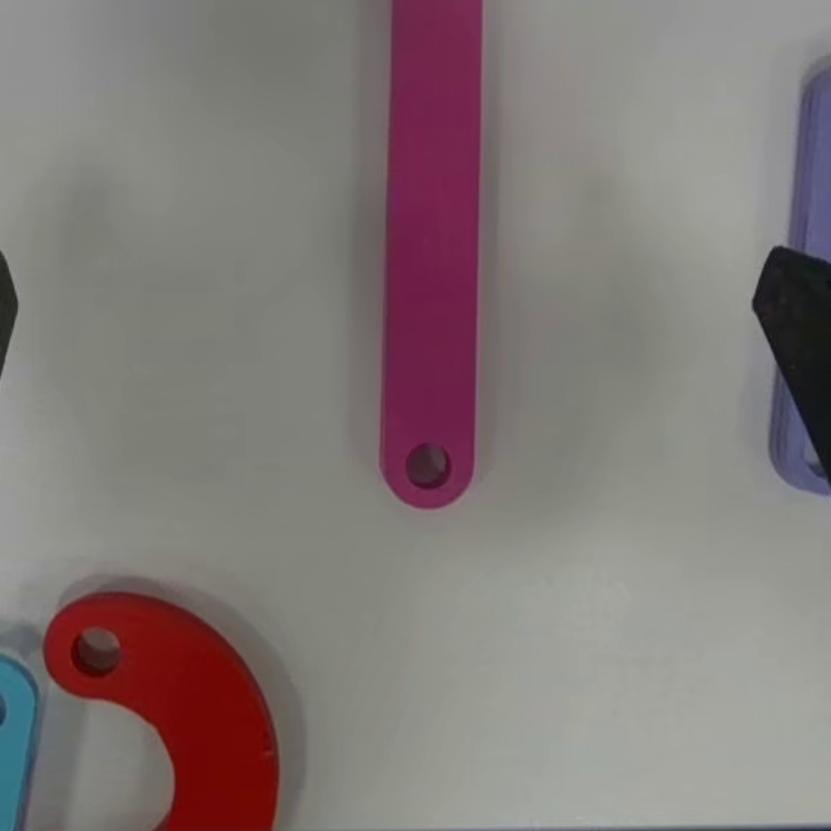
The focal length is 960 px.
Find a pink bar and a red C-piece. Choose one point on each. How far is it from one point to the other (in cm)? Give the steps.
Pink bar: pixel (429, 333), depth ≈ 18.6 cm
Red C-piece: pixel (173, 673), depth ≈ 18.8 cm
Difference across the image ≈ 8.4 cm
Depth difference = 18.8 − 18.6 = 0.2 cm
Distance = √(difference across the image² + depth difference²) = √(8.4² + 0.2²) = 8.4 cm
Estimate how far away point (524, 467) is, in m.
0.195
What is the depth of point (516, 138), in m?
0.199
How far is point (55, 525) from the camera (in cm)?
19.5
